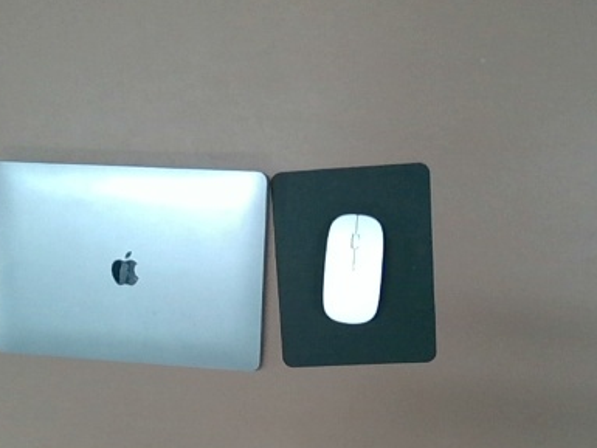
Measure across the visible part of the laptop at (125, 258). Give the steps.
True size ≈ 21.1 cm
Edge pixels: (121, 360), (130, 166)
Size in pixels = √((130 - 121)² + (360 - 166)²) = 194 px
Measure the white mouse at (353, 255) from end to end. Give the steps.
True size ≈ 11.3 cm
Edge pixels: (349, 323), (356, 215)
Size in pixels = √((356 - 349)² + (323 - 215)²) = 108 px
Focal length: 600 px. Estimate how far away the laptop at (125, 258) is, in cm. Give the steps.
Depth = focal length × true size / size in pixels = 600 × 21.1 / 194 = 65.3 cm
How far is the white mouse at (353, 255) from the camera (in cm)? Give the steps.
Depth = focal length × true size / size in pixels = 600 × 11.3 / 108 = 62.8 cm
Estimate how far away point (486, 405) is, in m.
0.642
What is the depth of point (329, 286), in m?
0.630
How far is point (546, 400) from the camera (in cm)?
63.5
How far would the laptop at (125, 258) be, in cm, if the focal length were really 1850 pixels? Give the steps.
Depth = focal length × true size / size in pixels = 1850 × 21.1 / 194 = 201.2 cm
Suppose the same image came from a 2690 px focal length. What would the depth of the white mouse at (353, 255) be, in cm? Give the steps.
Depth = focal length × true size / size in pixels = 2690 × 11.3 / 108 = 281.5 cm
